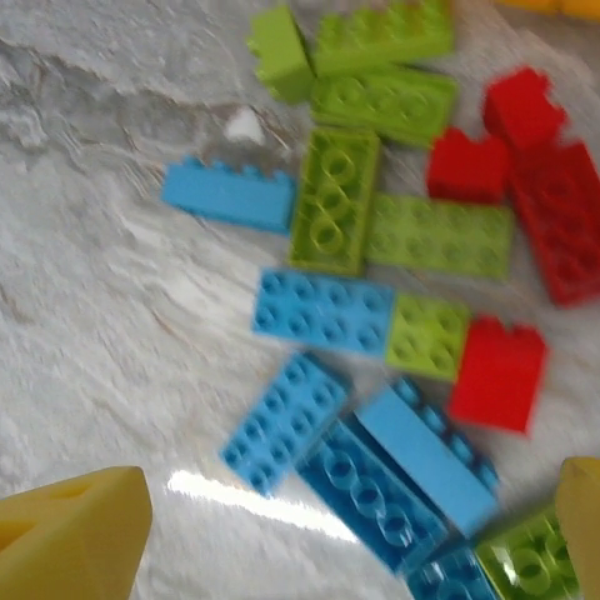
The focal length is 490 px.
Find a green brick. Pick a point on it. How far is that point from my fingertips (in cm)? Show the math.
Where the fingertips would meet: pixel (352, 485), depth ≈ 9.3 cm
Green brick: pixel (340, 163), depth ≈ 22.4 cm
Ahead = object depth − fingertip depth = 22.4 − 9.3 = 13.1 cm
Right of the fingertips ≈ -0.4 cm
Down from the fingertips ≈ -9.9 cm
Straight-line distance = √(ahead² + right² + down²) = √(13.1² + (-0.4)² + (-9.9)²) = 16.4 cm
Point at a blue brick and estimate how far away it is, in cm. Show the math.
Position in the image: (301, 400)
Edges: (241, 476), (327, 369)
Apparent size = √((327 − 241)² + (476 − 369)²) = 137 px
Physical size ≈ 6.4 cm
Depth = focal length × physical size / apparent size = 490 × 6.4 / 137 = 22.9 cm
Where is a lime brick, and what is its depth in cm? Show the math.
Position in the image: (460, 238)
Edges: (370, 226), (510, 244)
Apparent size = √((510 − 370)² + (244 − 226)²) = 141 px
Physical size ≈ 6.3 cm
Depth = focal length × physical size / apparent size = 490 × 6.3 / 141 = 21.9 cm
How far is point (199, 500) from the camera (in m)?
0.248
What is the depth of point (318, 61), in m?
0.227
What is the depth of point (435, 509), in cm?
20.3
